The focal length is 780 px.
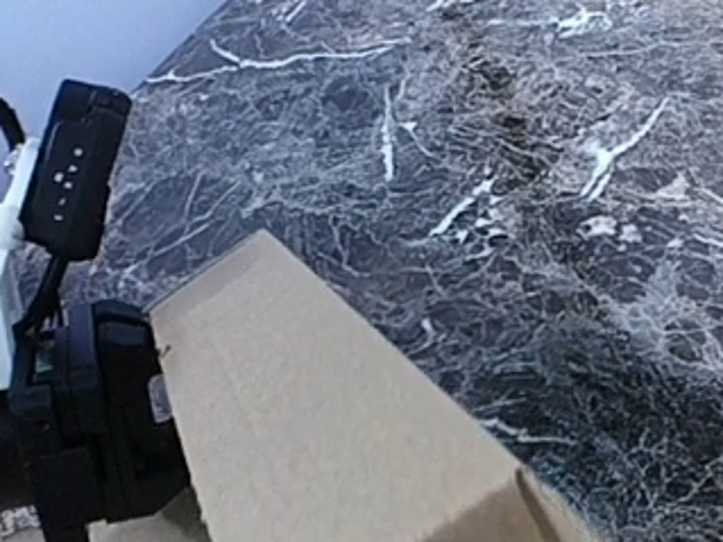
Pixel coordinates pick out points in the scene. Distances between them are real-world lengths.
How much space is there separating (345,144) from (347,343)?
0.281m

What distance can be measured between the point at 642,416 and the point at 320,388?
139 mm

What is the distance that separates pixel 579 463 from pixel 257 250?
129 mm

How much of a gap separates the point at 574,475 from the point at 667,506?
35mm

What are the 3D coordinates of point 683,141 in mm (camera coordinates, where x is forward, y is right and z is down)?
(318, 140, -59)

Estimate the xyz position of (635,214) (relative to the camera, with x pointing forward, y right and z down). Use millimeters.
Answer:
(305, 112, -25)

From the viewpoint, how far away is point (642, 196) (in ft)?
1.016

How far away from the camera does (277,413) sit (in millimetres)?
159

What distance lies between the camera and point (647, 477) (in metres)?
0.234

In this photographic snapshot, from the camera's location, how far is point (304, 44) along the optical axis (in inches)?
21.73

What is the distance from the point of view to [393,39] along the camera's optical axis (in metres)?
0.492

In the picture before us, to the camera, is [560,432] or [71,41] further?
[71,41]

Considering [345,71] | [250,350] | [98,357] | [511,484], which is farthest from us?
[345,71]

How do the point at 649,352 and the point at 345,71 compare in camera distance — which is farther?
the point at 345,71

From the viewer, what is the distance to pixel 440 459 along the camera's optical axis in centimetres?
12.3

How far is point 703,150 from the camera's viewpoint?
309 mm

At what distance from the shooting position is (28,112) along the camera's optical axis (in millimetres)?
659

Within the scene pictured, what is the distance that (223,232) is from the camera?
1.455 feet

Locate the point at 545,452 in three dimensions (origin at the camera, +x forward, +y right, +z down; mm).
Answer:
(259, 63, 63)

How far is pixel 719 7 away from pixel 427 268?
0.695ft

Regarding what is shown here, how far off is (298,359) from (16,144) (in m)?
0.137

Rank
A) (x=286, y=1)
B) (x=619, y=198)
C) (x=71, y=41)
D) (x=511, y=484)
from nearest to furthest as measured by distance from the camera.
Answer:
(x=511, y=484) < (x=619, y=198) < (x=286, y=1) < (x=71, y=41)

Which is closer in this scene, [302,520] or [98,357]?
[302,520]
